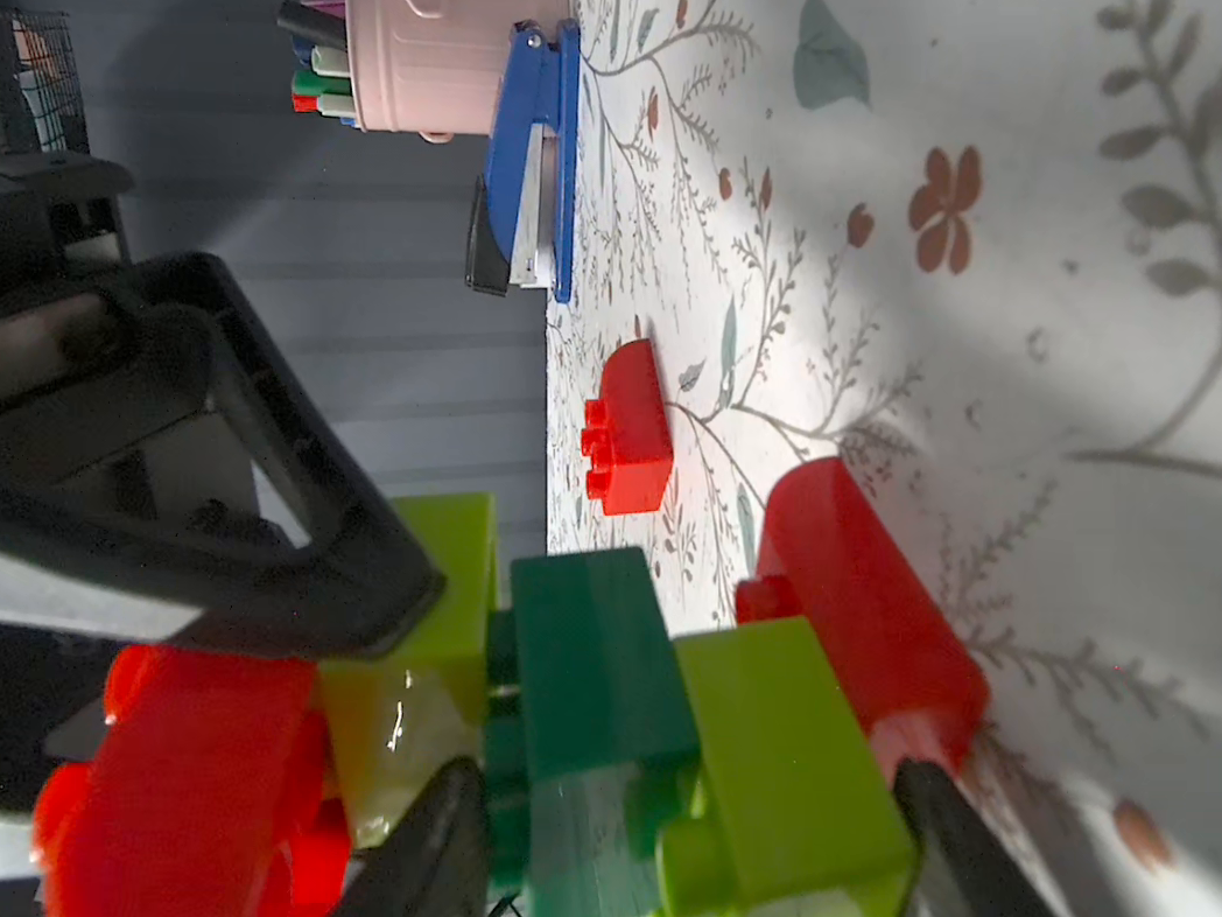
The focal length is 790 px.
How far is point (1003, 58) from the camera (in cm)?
8.8
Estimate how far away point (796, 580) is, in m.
0.114
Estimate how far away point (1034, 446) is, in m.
0.085
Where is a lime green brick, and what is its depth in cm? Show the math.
Location: (788, 859)
Edges: (663, 830), (915, 850)
Apparent size = sqrt((915 - 663)^2 + (850 - 830)^2) = 253 px
True size ≈ 2.6 cm
Distance from the camera = focal length * true size / apparent size = 790 * 2.6 / 253 = 8.1 cm
